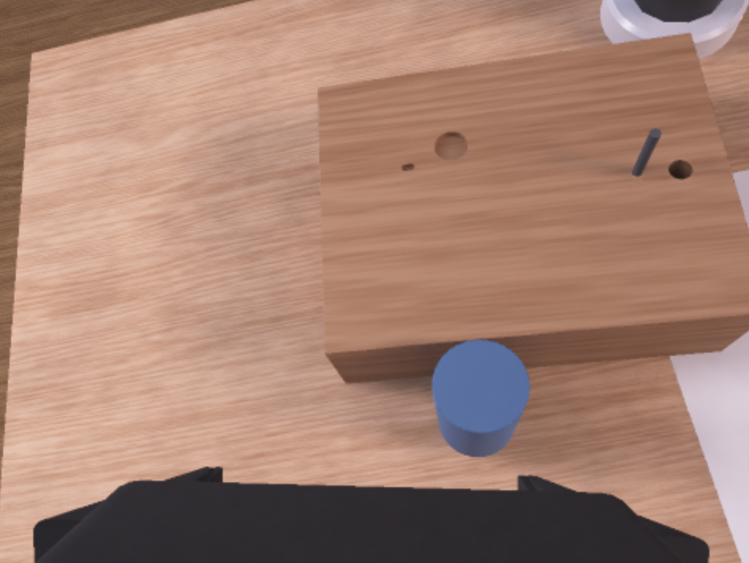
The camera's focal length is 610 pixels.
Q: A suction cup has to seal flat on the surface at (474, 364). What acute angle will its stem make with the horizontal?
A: 90 degrees
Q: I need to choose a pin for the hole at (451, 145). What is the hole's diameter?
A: 1.9 cm
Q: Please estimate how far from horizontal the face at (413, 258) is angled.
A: 0 degrees
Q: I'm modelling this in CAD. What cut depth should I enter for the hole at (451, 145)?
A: 0.5 cm
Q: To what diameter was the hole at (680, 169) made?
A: 1.2 cm
